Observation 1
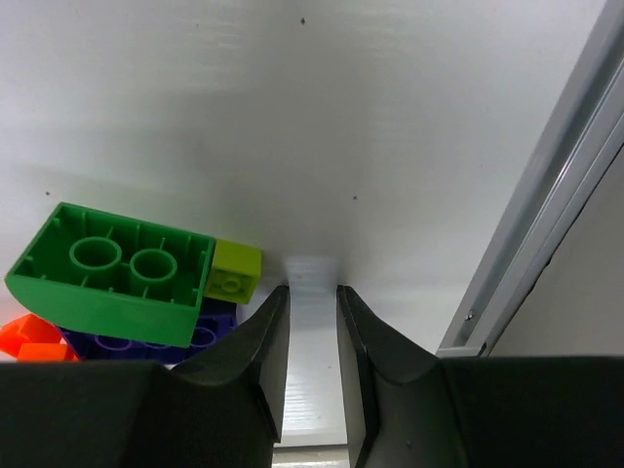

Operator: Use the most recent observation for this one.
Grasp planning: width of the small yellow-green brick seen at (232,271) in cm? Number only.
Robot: 1.5
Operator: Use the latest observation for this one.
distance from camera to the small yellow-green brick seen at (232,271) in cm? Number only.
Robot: 12.4
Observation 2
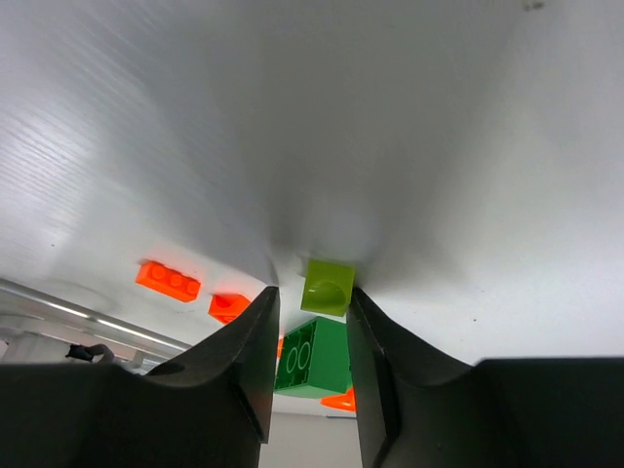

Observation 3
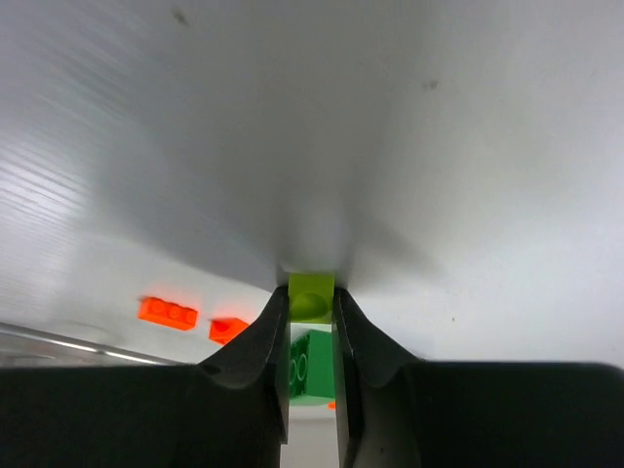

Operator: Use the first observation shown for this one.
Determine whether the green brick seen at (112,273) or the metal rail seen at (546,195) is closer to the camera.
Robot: green brick
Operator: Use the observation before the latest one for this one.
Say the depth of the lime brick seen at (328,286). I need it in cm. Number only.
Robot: 12.9
